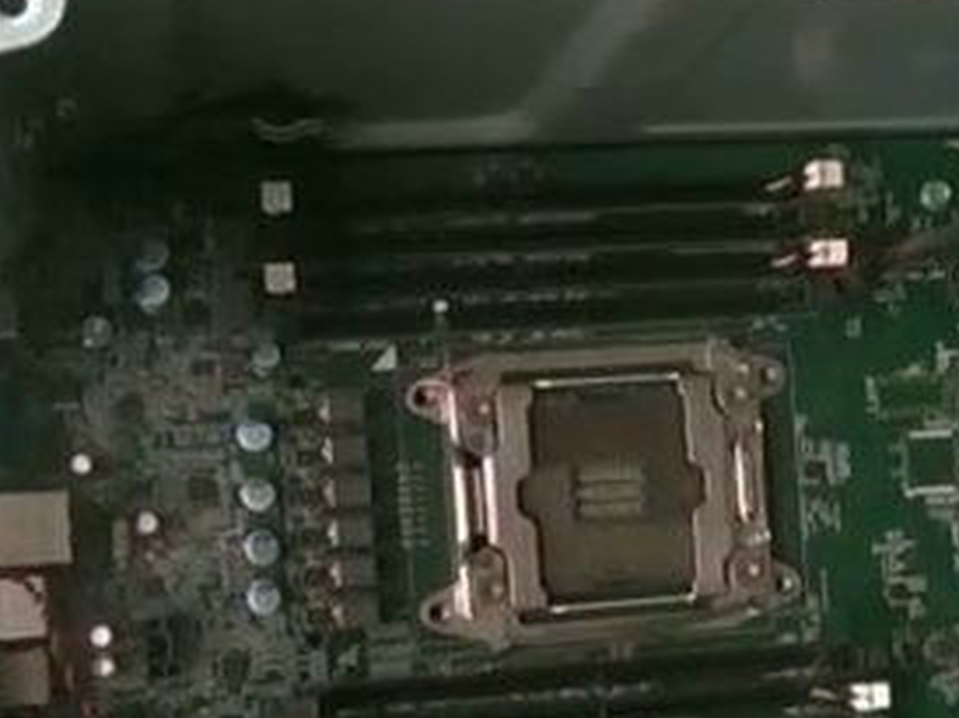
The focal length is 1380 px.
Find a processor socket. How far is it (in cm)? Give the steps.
Location: (614, 516)
Endpoints: (456, 502), (763, 482)
Apparent size = √((763 - 456)² + (502 - 482)²) = 308 px
Actual size ≈ 8.3 cm
Depth = focal length × actual size / apparent size = 1380 × 8.3 / 308 = 37.2 cm
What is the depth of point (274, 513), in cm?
35.4
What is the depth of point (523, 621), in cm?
35.9
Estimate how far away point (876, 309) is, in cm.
37.5
